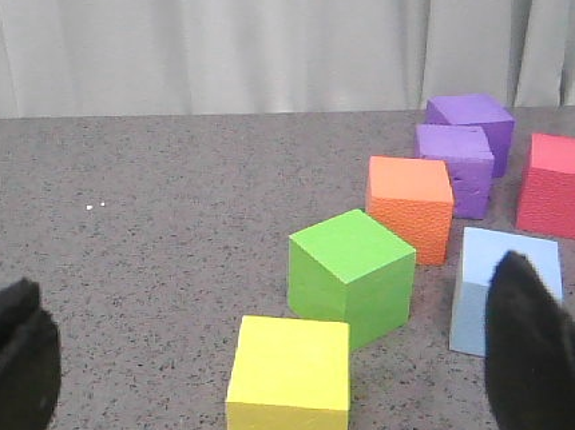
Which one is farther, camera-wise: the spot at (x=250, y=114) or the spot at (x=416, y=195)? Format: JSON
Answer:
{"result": "spot at (x=250, y=114)"}
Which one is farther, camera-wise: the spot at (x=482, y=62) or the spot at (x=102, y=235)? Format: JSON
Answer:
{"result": "spot at (x=482, y=62)"}
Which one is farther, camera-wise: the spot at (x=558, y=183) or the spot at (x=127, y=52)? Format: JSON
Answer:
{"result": "spot at (x=127, y=52)"}
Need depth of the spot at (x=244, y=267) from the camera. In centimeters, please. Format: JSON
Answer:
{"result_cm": 50.5}
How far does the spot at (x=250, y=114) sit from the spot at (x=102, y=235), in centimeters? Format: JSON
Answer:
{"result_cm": 25.9}
